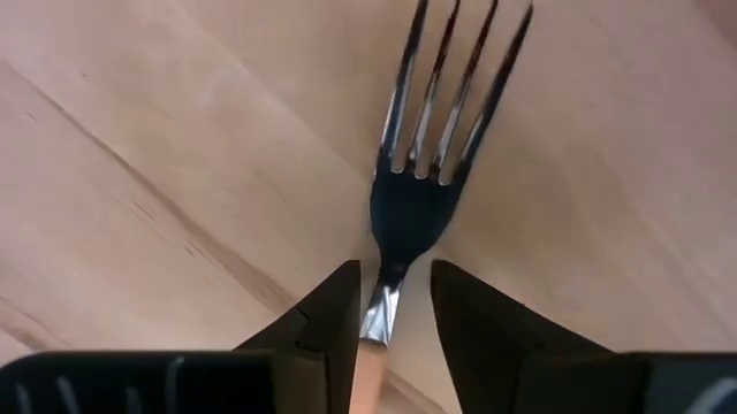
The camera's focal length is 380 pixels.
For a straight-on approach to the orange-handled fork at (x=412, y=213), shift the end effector 0.1 inches to the right and 0.8 inches up.
